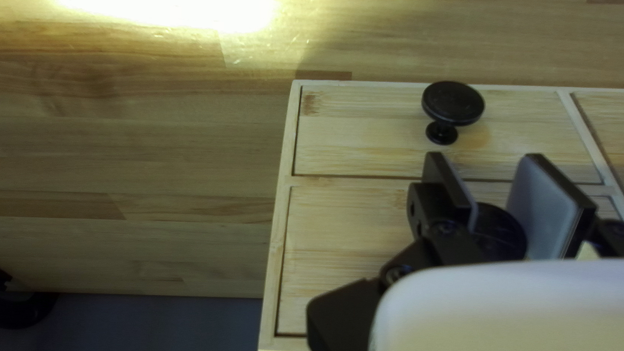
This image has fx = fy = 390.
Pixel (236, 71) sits 247 millimetres from the camera.
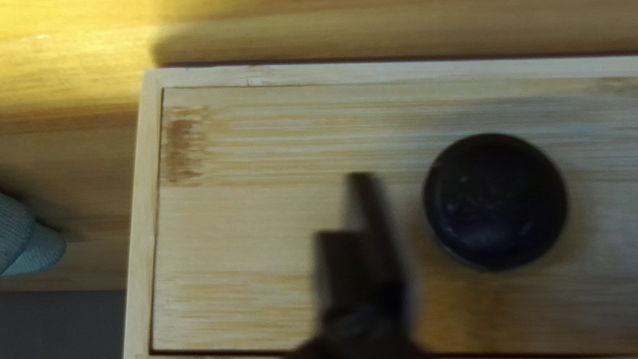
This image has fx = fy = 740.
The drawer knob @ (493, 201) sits 163 millimetres from the camera.
